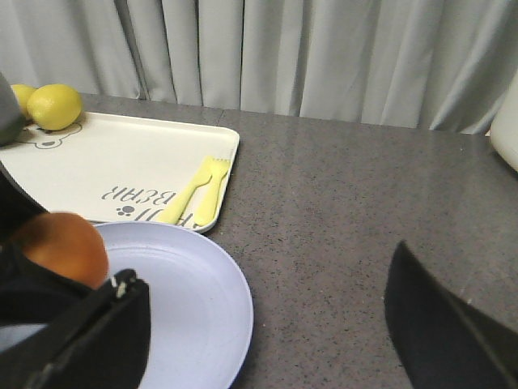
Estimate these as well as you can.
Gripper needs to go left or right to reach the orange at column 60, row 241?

left

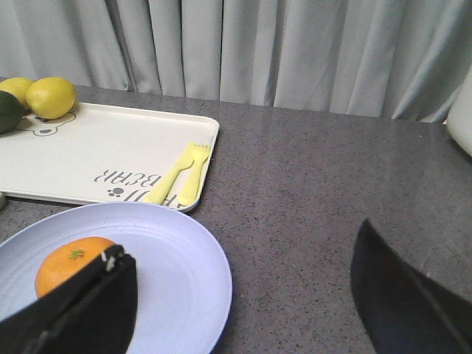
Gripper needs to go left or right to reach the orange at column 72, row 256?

left

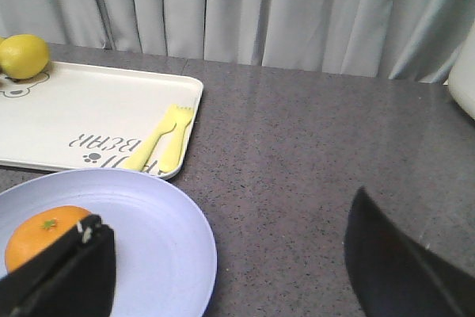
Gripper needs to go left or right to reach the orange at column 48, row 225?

left

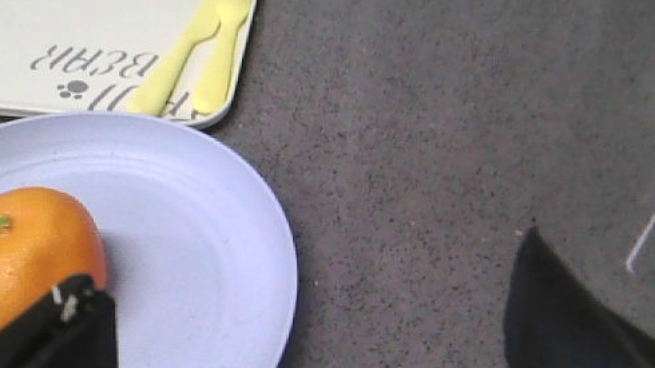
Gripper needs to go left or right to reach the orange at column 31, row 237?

left

